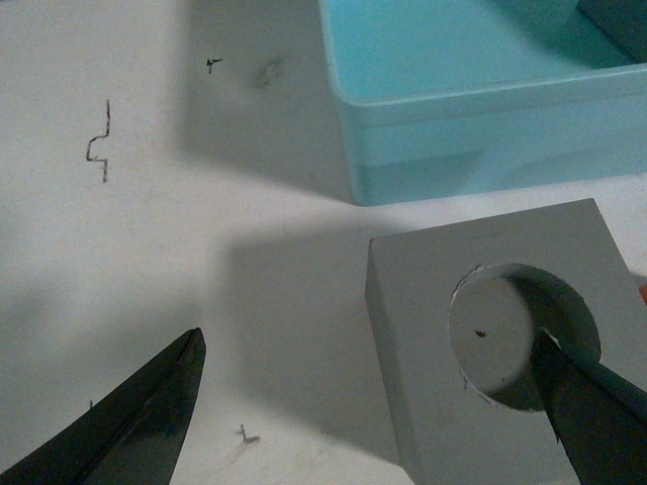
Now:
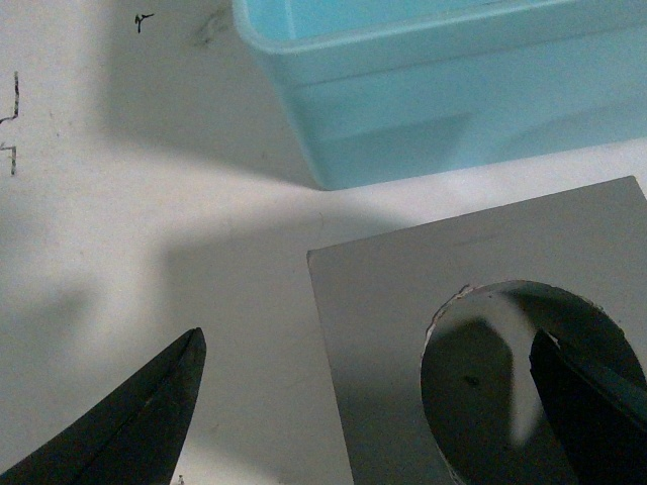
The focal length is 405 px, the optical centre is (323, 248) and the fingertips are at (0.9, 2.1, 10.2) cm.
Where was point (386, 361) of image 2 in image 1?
[426, 312]
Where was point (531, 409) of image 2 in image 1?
[522, 355]
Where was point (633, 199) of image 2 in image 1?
[592, 213]
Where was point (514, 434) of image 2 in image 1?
[509, 371]
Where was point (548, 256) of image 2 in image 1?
[534, 248]
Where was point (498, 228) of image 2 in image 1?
[501, 229]
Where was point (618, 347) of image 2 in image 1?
[580, 310]
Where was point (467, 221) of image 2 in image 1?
[479, 223]
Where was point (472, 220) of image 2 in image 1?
[483, 223]
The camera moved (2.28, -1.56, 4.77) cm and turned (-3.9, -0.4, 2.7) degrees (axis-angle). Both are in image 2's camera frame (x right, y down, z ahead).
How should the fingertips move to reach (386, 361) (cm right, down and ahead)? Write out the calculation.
Same point in image 1: (426, 312)
Lens distortion: small
Without the rotation = (426, 312) rotated by (3.9, 0.4, -2.7) degrees = (430, 279)
Parallax in y = 279 - 361 = -82 px
Pixels from centre = 279 - 248 = 31 px
Depth = (focal length × move down - pixels from centre × move ahead) / parallax = (405 × (-1.56) - 31 × 4.77) / (-82) = (-631.8 - 147.87) / (-82) = -779.67 / (-82) = 9.5 cm
Right of the camera = (x - centre x) × depth / focal length = (386 - 323) × 9.5 / 405 = 1.5 cm
Down from the camera = (y - centre y) × depth / focal length = (361 - 248) × 9.5 / 405 = 2.7 cm
From the fingertips = (right, down, depth) - fingertips = (1.5, 2.7, 9.5) - (0.9, 2.1, 10.2) = (0.6, 0.6, -0.7) cm
Would closing now pinch that exact spot? yes
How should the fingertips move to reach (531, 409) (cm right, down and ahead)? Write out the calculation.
Same point in image 1: (522, 355)
Lens distortion: small
Without the rotation = (522, 355) rotated by (3.9, 0.4, -2.7) degrees = (527, 317)
Parallax in y = 317 - 409 = -92 px
Pixels from centre = 317 - 248 = 69 px
Depth = (focal length × move down - pixels from centre × move ahead) / parallax = (405 × (-1.56) - 69 × 4.77) / (-92) = (-631.8 - 329.13) / (-92) = -960.93 / (-92) = 10.4 cm
Right of the camera = (x - centre x) × depth / focal length = (531 - 323) × 10.4 / 405 = 5.3 cm
Down from the camera = (y - centre y) × depth / focal length = (409 - 248) × 10.4 / 405 = 4.1 cm
From the fingertips = (right, down, depth) - fingertips = (5.3, 4.1, 10.4) - (0.9, 2.1, 10.2) = (4.4, 2.0, 0.2) cm
Would closing now pinch that exact spot? maybe
